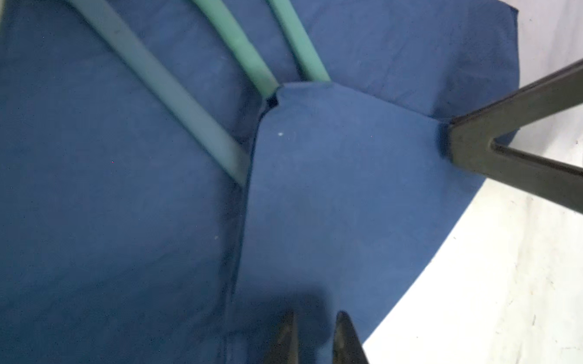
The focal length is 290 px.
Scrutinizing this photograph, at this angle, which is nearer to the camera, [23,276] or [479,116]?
[23,276]

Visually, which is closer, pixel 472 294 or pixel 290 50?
pixel 290 50

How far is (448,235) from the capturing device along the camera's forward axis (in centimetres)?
12.1

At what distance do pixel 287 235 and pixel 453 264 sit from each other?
8.0 centimetres

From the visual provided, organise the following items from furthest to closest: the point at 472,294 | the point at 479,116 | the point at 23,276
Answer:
the point at 472,294
the point at 479,116
the point at 23,276

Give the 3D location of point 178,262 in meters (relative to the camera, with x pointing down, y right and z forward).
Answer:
(0.022, -0.033, 0.093)

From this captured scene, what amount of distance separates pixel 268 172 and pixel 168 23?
2.12 inches

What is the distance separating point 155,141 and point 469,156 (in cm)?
11.3

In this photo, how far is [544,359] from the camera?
0.454 feet

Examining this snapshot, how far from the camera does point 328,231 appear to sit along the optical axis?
0.103m

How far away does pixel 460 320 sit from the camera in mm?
125

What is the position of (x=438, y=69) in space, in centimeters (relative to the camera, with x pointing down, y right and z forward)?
(-4.8, 6.7, 12.4)

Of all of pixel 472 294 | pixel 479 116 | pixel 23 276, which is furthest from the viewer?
pixel 472 294

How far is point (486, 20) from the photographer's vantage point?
0.135 metres

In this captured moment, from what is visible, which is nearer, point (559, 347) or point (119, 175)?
point (119, 175)

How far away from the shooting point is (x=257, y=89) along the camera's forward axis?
0.100 m

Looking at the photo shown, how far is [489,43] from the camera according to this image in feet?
0.443

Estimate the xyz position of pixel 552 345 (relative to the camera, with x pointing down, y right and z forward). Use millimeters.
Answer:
(77, 131, 141)

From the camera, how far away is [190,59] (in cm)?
9.6

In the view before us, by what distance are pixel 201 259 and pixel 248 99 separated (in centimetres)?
5.1

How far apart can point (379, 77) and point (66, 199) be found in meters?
0.111

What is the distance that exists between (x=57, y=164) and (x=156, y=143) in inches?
0.96

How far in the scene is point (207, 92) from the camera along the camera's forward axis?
0.097 metres
